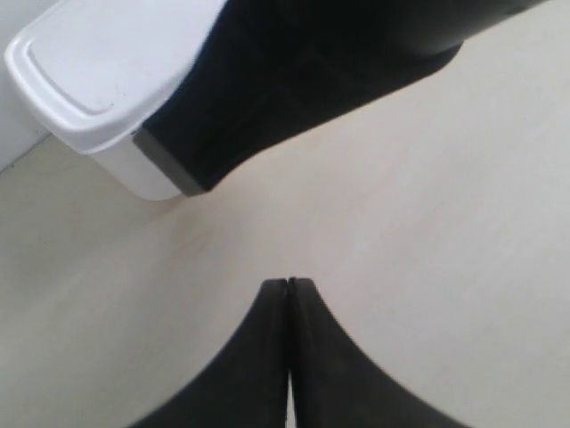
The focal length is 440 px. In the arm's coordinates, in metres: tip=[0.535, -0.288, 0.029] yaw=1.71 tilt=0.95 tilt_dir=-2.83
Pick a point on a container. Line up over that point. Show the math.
Container: pixel (97, 71)
Spot straight below the gripper: (323, 357)
Gap right in the image: about -0.089 m
Gap up in the image: about 0.119 m
Image right, in the arm's axes = (cos(yaw), sin(yaw)) = (cos(1.71), sin(1.71)) = (-0.139, 0.990)
Image up, in the arm's axes = (-sin(yaw), cos(yaw)) = (-0.990, -0.139)
Move = gap right * image right + gap up * image up = -0.089 * (-0.139, 0.990) + 0.119 * (-0.990, -0.139) = (-0.105, -0.105) m
Target = tip + move = (0.535, -0.288) + (-0.105, -0.105) = (0.430, -0.393) m
Distance to move = sqrt((-0.105)^2 + (-0.105)^2) = 0.148 m
Lined up before moving (within 0.02 m)? 0.148 >= 0.02, so no
